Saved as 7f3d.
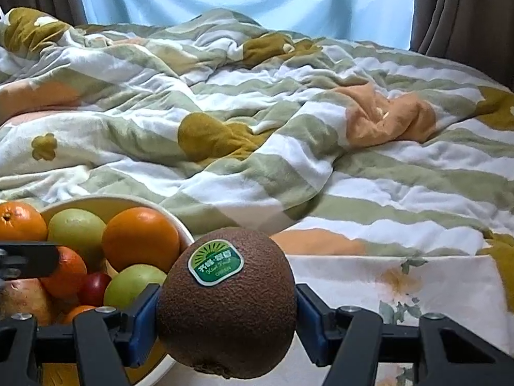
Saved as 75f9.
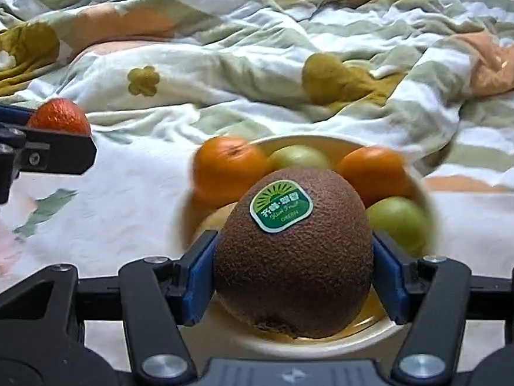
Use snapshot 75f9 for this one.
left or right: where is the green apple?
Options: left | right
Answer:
right
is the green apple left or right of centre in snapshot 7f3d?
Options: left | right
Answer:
left
